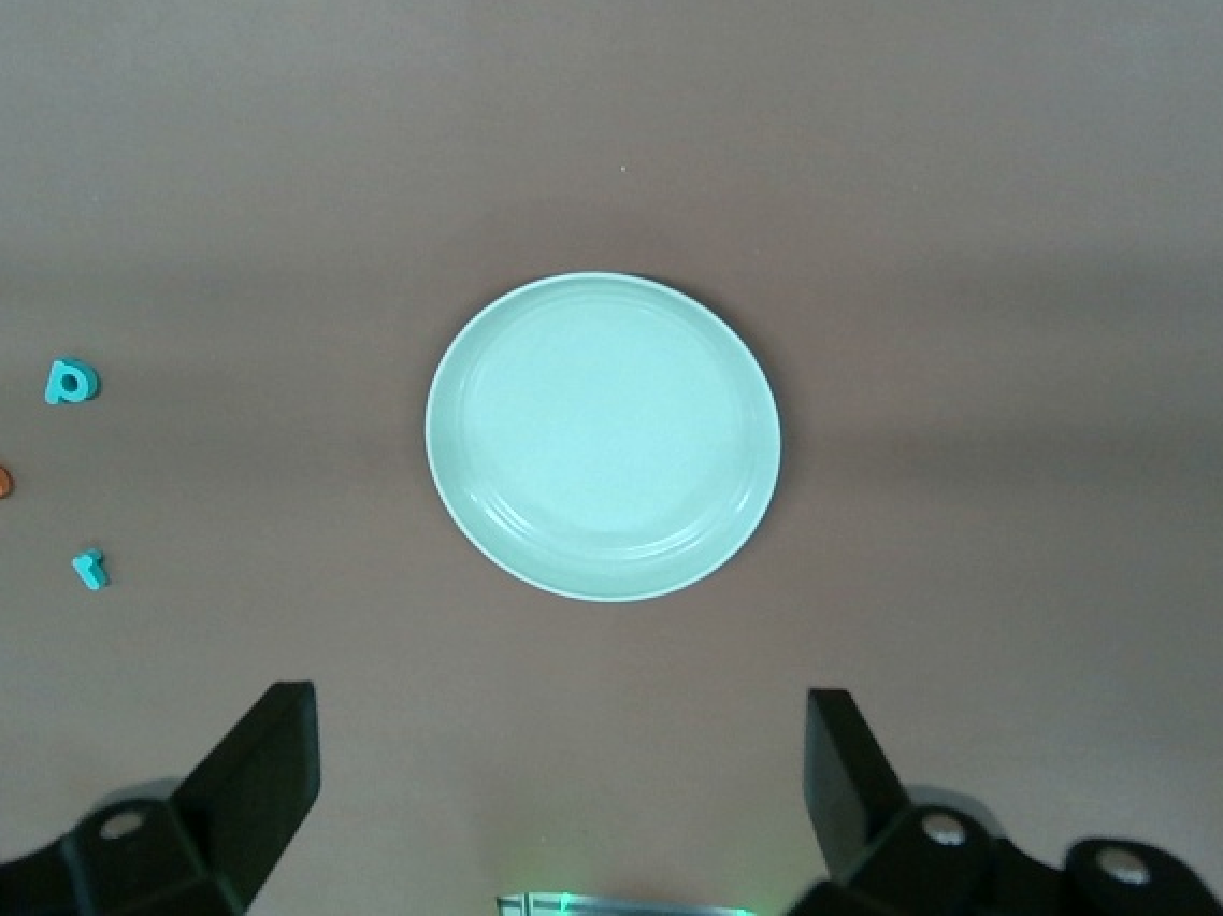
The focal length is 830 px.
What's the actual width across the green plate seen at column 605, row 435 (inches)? 7.8
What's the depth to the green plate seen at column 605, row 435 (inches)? 18.9
